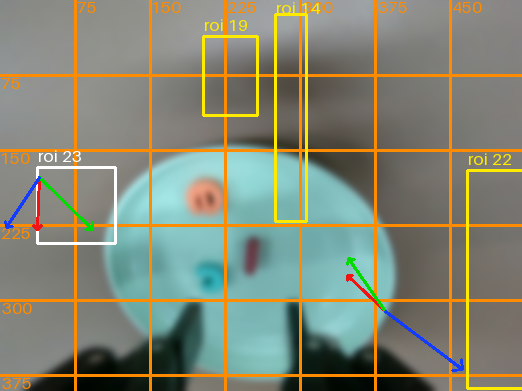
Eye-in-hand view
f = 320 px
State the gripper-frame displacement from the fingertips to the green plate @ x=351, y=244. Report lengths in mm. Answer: right: 69 millimeters / up: 27 millimeters / forward: 50 millimeters
